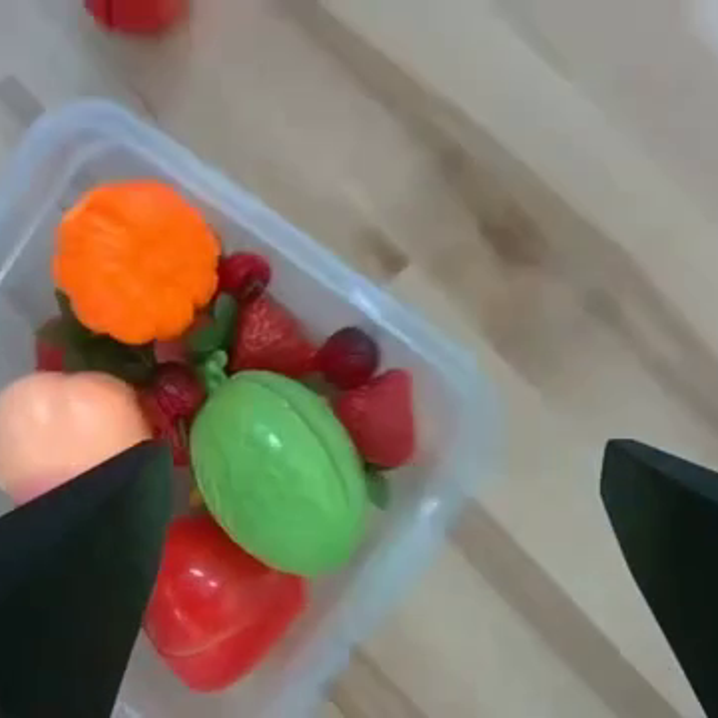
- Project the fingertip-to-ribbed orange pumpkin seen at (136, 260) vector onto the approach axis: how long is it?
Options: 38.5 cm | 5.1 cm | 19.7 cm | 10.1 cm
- 10.1 cm
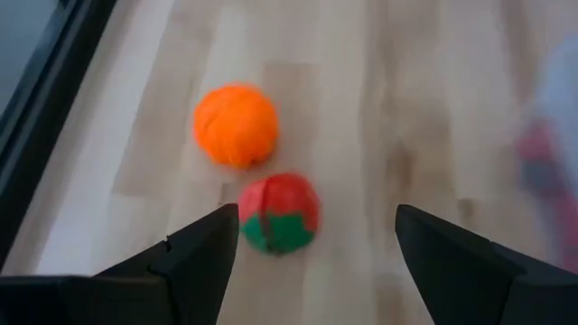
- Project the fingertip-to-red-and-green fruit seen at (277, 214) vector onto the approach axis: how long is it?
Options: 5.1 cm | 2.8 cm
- 2.8 cm
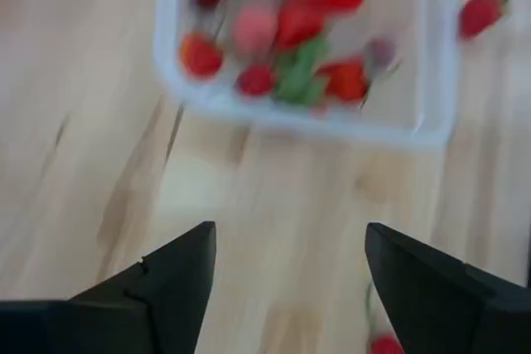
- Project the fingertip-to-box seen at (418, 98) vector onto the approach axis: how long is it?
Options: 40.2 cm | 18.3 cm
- 18.3 cm
